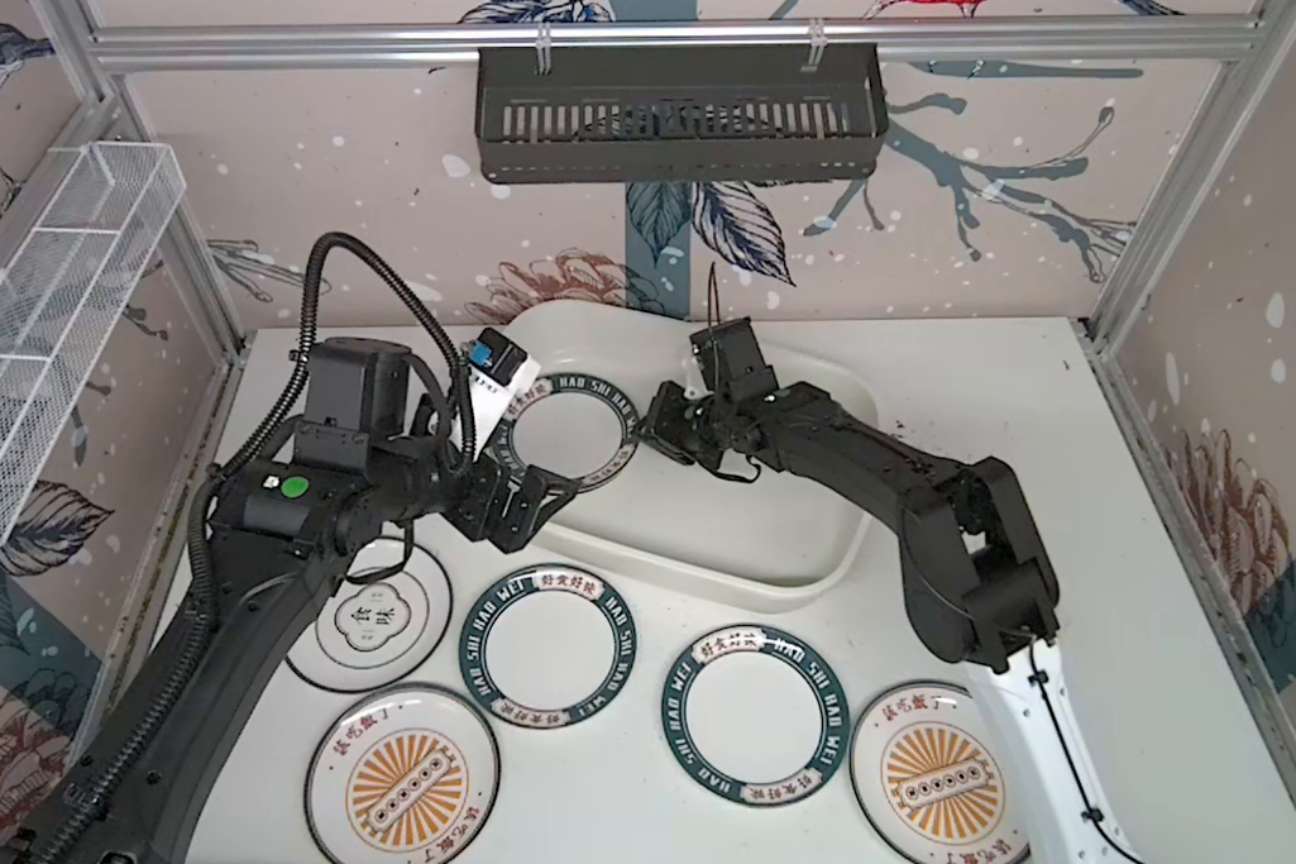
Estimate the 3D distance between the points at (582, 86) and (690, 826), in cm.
72.7
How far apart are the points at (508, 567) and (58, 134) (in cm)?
63.5
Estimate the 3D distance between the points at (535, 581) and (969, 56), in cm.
73.6
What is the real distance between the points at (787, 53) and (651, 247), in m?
0.314
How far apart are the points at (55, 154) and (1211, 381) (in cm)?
127.9
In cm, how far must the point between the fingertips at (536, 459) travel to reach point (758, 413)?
20.9
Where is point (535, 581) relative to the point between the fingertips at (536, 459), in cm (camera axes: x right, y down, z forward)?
-2.0, 14.1, 21.0
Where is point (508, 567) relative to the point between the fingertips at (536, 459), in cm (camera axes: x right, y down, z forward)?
-5.1, 13.0, 23.0
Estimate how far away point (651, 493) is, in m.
1.030
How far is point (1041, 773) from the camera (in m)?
0.651
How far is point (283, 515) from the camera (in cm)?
52.8
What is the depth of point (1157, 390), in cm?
115.6
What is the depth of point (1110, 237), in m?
1.171
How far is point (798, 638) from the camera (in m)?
0.938
